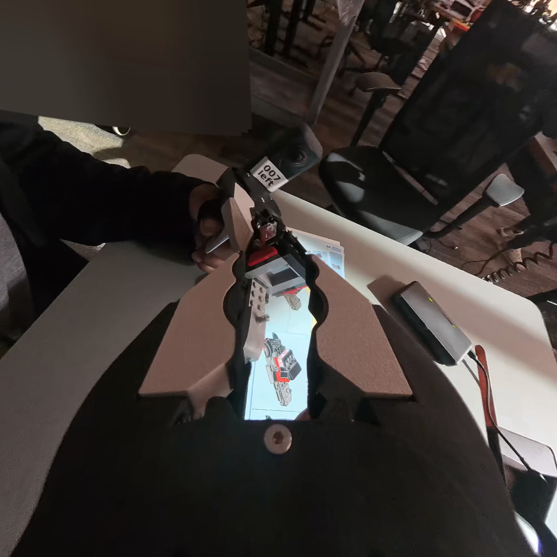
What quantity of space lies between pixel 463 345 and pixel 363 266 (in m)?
0.19

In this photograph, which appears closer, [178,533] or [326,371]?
[178,533]

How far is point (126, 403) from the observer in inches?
2.35

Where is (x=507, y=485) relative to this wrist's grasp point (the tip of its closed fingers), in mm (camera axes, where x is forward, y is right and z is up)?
(148, 297, -282)

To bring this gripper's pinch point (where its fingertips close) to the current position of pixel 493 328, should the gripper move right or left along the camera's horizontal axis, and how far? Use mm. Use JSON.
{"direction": "right", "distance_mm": 387}

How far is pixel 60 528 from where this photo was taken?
0.04 metres

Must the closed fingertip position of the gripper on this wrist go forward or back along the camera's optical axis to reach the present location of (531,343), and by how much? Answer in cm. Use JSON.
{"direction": "forward", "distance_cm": 27.5}

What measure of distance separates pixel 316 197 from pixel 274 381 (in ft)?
5.13

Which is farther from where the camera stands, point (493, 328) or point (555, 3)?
point (555, 3)

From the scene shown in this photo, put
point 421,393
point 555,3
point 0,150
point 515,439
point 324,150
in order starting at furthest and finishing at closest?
point 555,3, point 324,150, point 515,439, point 0,150, point 421,393

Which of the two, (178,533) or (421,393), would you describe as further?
(421,393)

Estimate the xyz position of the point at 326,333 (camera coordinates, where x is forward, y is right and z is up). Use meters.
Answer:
(0.082, 0.017, -0.019)

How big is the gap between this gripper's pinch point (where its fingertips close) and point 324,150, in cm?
214.2

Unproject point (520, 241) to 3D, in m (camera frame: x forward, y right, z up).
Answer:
(0.997, 1.032, 0.157)

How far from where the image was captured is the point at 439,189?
3.497ft

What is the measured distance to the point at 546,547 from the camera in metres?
0.27

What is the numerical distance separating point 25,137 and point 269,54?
234.8 cm

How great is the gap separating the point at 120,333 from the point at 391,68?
4191mm

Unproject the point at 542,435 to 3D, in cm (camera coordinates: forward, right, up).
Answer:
(34.8, 39.3, -23.4)

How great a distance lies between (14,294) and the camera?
0.28m

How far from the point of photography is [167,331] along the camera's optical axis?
8.1 centimetres

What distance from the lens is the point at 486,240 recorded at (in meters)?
2.01

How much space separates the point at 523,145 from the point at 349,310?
121.9 centimetres

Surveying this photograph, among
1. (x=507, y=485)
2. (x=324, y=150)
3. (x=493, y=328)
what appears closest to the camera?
(x=507, y=485)

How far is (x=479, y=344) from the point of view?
0.40 metres

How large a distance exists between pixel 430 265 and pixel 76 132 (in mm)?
1875

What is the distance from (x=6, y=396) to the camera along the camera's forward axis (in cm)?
21.8
